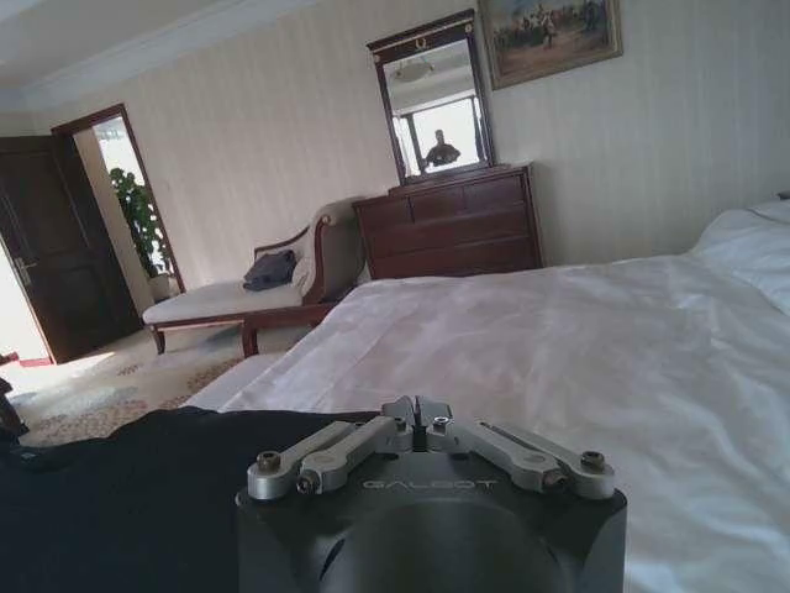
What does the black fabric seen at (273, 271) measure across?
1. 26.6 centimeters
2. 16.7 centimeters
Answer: 1
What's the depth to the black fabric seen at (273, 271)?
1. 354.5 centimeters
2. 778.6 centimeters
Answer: 1
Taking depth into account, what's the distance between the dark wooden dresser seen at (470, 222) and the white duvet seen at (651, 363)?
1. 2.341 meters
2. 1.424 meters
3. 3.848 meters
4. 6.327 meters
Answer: 1
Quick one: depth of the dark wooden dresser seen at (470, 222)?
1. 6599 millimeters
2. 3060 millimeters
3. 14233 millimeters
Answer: 2
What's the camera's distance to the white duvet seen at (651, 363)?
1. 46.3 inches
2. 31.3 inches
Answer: 2
